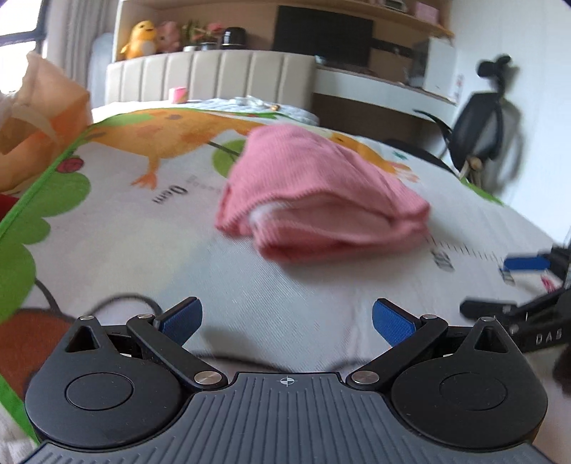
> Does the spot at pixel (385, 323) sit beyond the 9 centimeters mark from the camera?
Yes
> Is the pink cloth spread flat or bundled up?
Bundled up
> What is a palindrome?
A palindrome is a word or phrase that reads the same forwards and backwards.
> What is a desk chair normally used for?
It is used for sitting at a desk.
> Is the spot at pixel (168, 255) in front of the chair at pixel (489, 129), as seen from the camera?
Yes
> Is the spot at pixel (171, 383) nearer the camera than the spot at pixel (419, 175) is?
Yes
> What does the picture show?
A bedroom seen from a bed with a colourful patterned sheet, with a pink cloth bundled on it and a black gripper in front.
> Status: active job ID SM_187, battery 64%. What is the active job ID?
SM_187
